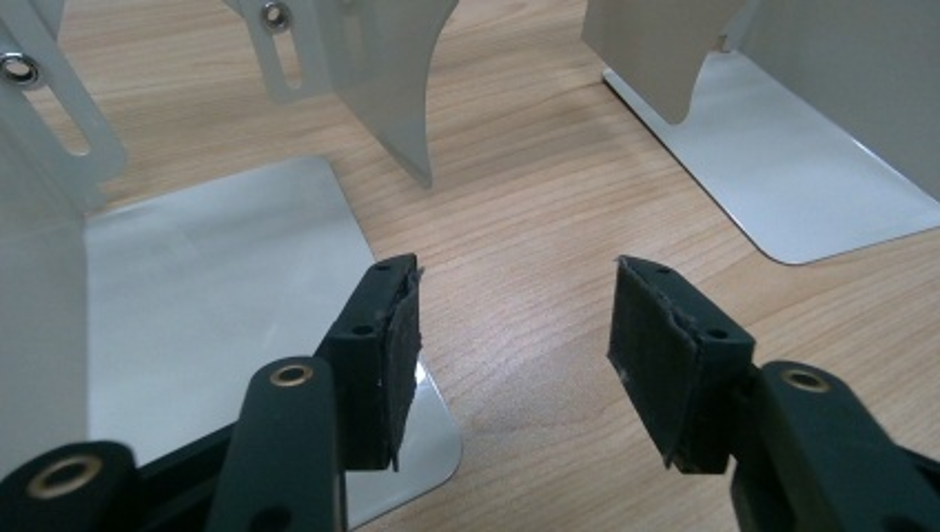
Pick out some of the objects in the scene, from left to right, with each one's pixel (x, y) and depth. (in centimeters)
gray metal bookend: [145, 326]; 14.2 cm
gray metal bookend: [814, 127]; 22.2 cm

